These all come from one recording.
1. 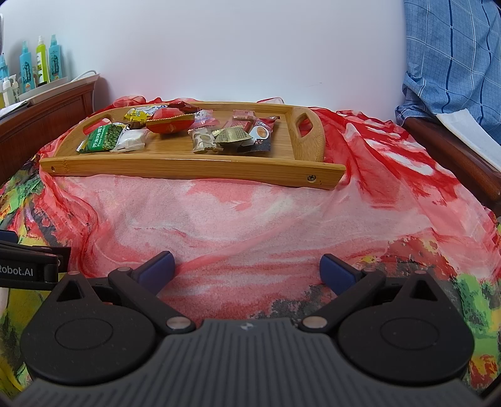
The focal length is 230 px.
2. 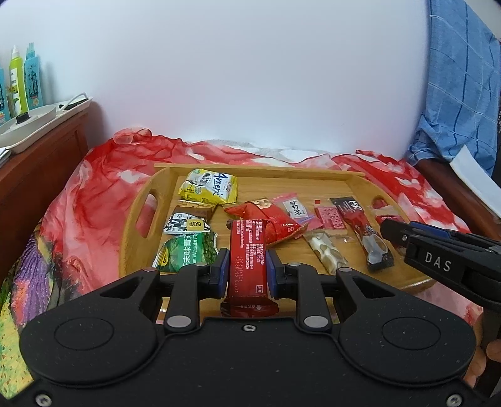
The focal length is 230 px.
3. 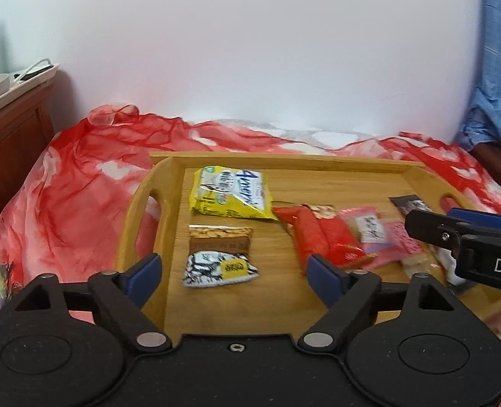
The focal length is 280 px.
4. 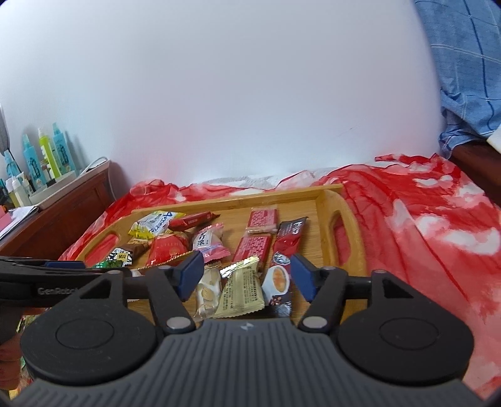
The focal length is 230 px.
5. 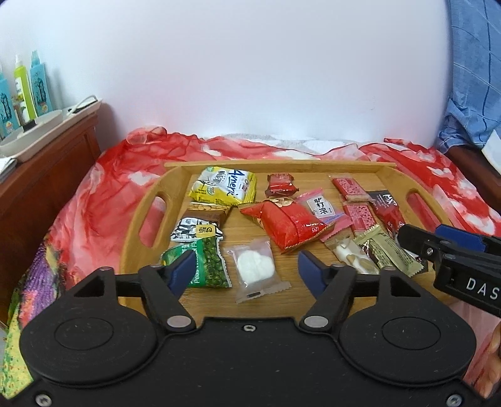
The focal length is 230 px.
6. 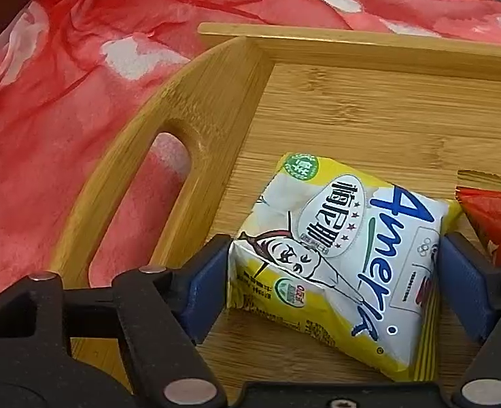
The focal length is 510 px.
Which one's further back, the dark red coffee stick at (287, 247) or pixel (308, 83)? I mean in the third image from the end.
pixel (308, 83)
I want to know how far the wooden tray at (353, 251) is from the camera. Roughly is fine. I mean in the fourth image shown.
18 cm
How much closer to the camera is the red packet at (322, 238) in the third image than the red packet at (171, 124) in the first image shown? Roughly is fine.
7 cm
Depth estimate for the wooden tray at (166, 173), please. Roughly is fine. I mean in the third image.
29 cm
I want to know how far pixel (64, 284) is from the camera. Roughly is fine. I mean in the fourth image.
11 cm
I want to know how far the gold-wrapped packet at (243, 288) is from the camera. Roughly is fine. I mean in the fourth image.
19 cm
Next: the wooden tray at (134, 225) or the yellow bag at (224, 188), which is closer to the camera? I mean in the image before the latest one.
the wooden tray
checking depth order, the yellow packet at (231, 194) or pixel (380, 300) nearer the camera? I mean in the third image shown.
pixel (380, 300)
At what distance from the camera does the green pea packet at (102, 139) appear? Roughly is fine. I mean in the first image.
27 cm
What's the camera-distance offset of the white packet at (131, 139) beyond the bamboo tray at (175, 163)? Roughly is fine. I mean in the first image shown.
5 cm
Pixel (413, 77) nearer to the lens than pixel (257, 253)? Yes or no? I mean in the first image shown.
no
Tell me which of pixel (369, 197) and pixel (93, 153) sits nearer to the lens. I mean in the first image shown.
pixel (369, 197)
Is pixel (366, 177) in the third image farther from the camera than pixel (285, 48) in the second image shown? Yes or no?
no
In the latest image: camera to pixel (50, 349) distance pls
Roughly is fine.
7 cm
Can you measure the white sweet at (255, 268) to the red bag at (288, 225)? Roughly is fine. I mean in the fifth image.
5 cm
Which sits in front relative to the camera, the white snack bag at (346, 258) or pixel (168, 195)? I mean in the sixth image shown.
the white snack bag at (346, 258)
